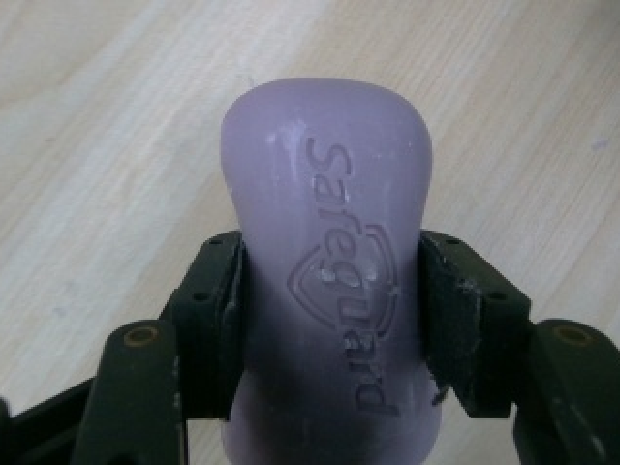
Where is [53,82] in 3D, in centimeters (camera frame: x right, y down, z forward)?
(-8.0, -4.7, 12.8)

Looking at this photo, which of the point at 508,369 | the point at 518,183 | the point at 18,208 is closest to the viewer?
the point at 508,369

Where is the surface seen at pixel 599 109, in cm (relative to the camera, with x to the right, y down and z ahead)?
(10.4, -4.4, 15.3)

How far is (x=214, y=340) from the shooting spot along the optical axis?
6.6 centimetres

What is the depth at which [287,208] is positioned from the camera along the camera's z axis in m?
0.072

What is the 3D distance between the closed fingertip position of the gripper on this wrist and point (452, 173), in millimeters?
60

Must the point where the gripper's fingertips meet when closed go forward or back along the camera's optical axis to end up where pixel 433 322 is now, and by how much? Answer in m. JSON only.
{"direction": "back", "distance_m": 0.032}

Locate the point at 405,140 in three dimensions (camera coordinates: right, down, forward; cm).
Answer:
(1.7, -1.6, 7.5)

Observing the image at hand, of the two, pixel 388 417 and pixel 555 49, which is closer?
pixel 388 417

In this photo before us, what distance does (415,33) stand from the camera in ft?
0.474

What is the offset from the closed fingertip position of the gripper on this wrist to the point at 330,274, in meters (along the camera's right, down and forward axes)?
(-0.002, 0.000, -0.042)

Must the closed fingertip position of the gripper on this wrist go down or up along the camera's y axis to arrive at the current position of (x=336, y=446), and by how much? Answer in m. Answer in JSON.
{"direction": "down", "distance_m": 0.030}

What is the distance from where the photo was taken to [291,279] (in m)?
0.073

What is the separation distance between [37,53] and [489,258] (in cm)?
16.2

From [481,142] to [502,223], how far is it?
2.9 centimetres

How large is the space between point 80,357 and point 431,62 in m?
0.150

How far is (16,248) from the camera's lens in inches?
4.99

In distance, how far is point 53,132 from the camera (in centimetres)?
12.8

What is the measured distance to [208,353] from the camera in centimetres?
6.6

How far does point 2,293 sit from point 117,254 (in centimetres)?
3.6

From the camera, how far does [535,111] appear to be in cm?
15.0

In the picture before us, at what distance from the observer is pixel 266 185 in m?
0.073

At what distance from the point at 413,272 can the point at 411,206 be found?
13mm

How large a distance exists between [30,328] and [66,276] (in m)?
0.020

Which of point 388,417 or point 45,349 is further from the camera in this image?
point 45,349

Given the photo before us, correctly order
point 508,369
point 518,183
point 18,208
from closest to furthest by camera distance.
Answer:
point 508,369, point 18,208, point 518,183
